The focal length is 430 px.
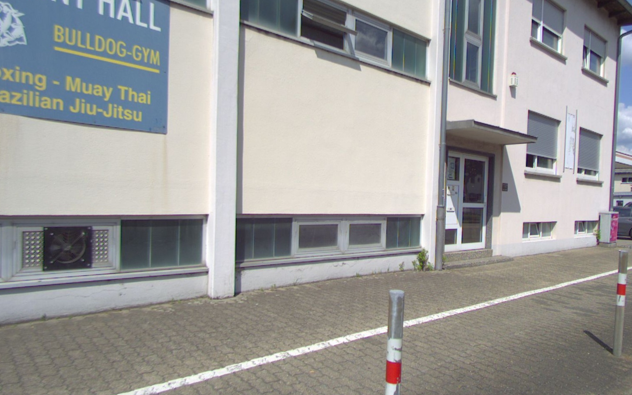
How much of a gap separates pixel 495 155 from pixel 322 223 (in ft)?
16.8

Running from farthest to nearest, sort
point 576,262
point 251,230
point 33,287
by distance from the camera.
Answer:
point 576,262, point 251,230, point 33,287

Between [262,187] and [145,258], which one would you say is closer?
[145,258]

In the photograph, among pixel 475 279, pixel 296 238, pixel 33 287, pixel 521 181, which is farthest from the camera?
pixel 521 181

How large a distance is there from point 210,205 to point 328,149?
6.79 ft

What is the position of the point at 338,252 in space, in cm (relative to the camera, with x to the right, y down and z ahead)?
(36, 85, 692)

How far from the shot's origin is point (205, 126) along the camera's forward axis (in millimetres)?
5570

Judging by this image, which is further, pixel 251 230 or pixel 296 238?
pixel 296 238

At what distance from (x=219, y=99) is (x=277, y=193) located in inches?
57.7

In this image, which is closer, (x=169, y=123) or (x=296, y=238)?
(x=169, y=123)

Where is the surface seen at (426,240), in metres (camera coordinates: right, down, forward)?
(2.12, 0.79, 8.16)

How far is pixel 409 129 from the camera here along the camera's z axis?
782cm

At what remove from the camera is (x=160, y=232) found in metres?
5.29

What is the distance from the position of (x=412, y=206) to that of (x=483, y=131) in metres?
2.16

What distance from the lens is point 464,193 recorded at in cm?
916

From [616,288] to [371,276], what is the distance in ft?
13.2

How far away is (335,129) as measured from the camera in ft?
22.3

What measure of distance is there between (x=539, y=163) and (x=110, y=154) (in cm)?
1040

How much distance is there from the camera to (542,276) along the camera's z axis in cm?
768

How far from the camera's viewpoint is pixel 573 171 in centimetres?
1208

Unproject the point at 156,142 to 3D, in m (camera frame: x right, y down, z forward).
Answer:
(-1.84, -0.62, 5.22)

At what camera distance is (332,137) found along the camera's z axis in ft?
22.3

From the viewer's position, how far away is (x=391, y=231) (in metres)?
7.70
